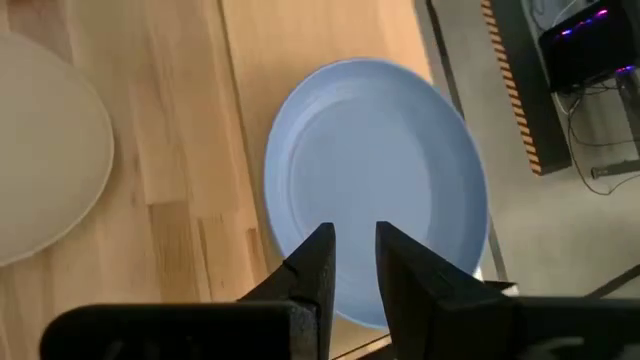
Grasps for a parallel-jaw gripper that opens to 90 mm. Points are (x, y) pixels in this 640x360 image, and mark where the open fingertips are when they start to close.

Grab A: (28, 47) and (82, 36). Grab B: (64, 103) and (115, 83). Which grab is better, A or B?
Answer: B

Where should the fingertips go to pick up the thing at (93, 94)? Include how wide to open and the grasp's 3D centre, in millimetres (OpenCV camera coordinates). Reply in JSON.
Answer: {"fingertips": [[73, 94], [102, 82]], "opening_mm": 28, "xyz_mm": [-233, -90, 315]}

